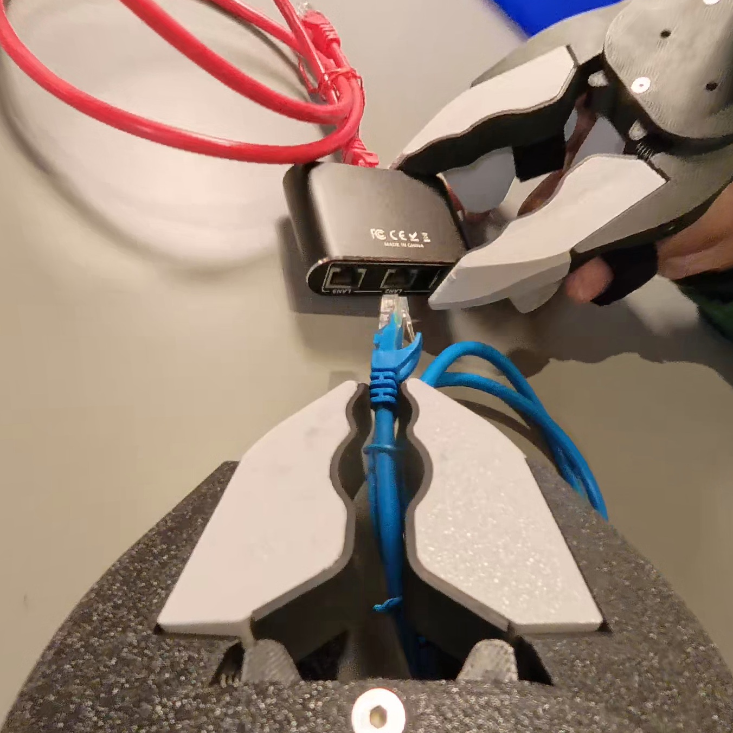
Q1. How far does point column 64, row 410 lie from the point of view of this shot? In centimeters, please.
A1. 13.2 cm

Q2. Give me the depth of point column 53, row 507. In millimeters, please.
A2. 119 mm

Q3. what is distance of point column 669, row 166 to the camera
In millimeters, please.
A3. 164 mm

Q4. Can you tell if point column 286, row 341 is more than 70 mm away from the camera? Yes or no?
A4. yes

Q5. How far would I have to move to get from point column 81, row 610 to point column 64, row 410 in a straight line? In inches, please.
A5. 3.4 in

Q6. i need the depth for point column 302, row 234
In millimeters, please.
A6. 178 mm

